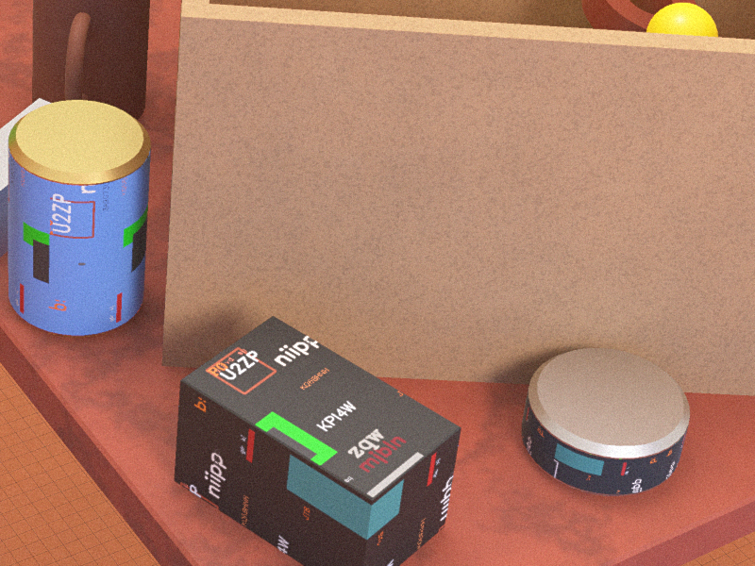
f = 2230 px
Which is the closer of the two, the mug @ (92, 52) or the box @ (313, 451)? Answer: The box
Which is the closer of the two, the point at (750, 537) or the point at (375, 328)? Answer: The point at (375, 328)
Let me know the depth of the point at (460, 287). Answer: 1169 mm
If I'm looking through this camera, how far away is the point at (709, 187)? Answer: 1135 mm
What's the camera's distance to the can @ (77, 217)? Answer: 1150 mm
